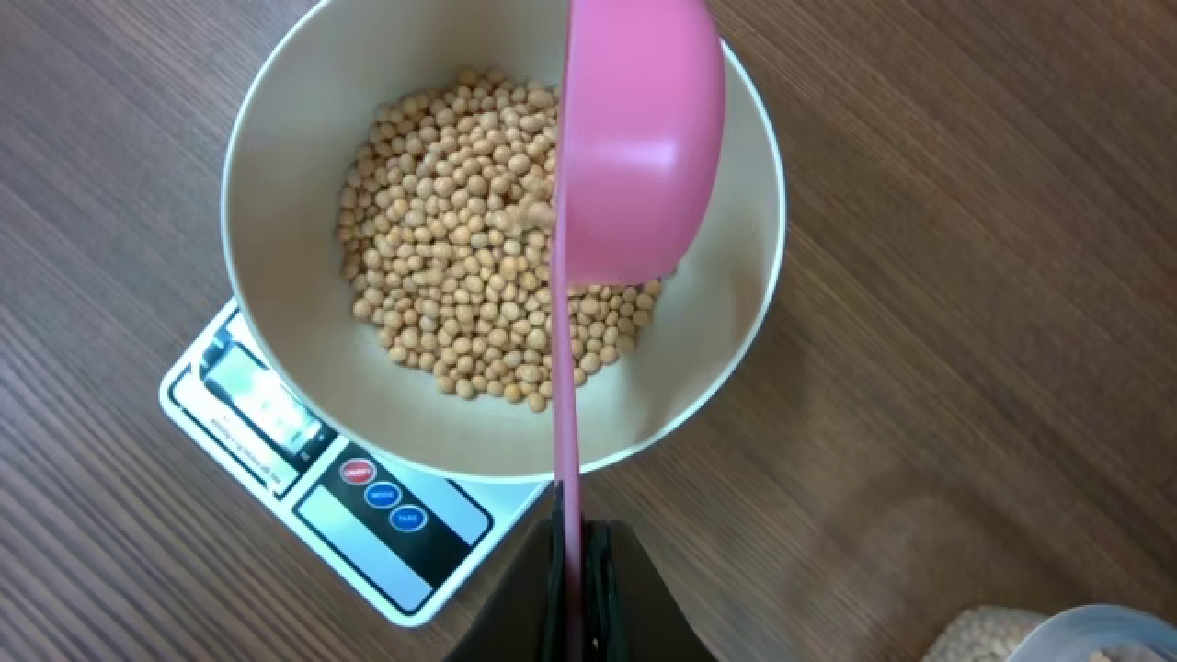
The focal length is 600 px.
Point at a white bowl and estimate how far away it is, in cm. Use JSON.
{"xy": [365, 52], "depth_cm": 20.1}
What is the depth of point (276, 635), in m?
0.25
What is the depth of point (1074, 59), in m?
0.31
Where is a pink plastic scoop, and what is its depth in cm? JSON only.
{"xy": [644, 61], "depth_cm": 10.0}
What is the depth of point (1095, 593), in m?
0.28
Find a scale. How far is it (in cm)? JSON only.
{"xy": [401, 526], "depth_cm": 24.5}
